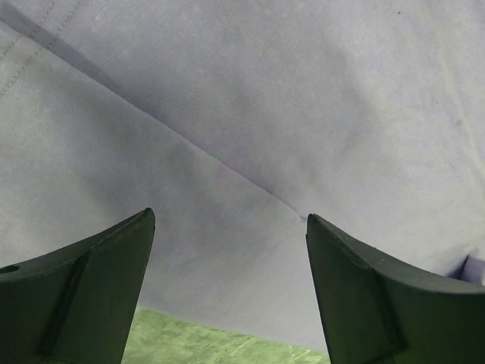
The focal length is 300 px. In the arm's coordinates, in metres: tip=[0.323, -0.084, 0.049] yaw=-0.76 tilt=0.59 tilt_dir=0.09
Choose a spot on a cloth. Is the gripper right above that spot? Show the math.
Cloth: pixel (239, 117)
Spot straight below the gripper: (206, 187)
Error right in the picture: about 0.020 m
Error up in the picture: about 0.041 m
Picture right, in the arm's axes = (cos(yaw), sin(yaw)) = (cos(-0.76), sin(-0.76)) = (0.725, -0.689)
Picture up, in the arm's axes = (-sin(yaw), cos(yaw)) = (0.689, 0.725)
Move = error right * picture right + error up * picture up = 0.020 * (0.725, -0.689) + 0.041 * (0.689, 0.725) = (0.043, 0.016) m
New position = tip + move = (0.323, -0.084) + (0.043, 0.016) = (0.366, -0.068) m
Distance to move = sqrt(0.043^2 + 0.016^2) = 0.046 m
Lined up (within 0.02 m)? 0.046 >= 0.02, so no
